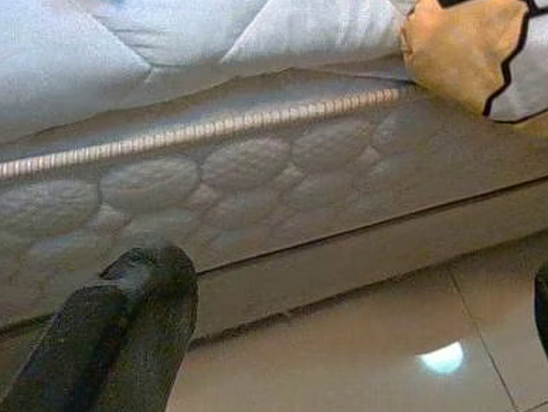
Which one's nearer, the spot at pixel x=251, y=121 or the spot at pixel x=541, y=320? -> The spot at pixel x=541, y=320.
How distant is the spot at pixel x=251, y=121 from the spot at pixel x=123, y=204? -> 109 mm.
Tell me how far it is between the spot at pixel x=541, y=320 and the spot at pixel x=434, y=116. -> 388 mm.
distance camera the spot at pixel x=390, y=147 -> 480 mm.
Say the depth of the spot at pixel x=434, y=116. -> 466 mm.
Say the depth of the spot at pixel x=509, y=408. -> 812 mm.
